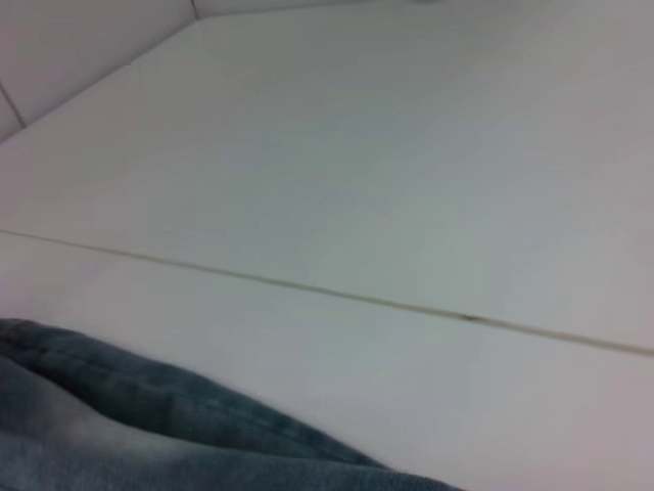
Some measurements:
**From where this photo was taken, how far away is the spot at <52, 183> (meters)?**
Approximately 0.702 m.

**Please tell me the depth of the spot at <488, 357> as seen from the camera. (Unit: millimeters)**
Looks like 349 mm.

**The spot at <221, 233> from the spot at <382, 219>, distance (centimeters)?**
Looks like 14.1 cm.

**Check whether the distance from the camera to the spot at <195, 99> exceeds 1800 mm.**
No

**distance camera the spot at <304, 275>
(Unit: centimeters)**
Depth: 45.2 cm.

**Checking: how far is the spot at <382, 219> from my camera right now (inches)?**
Estimated at 19.2 in.

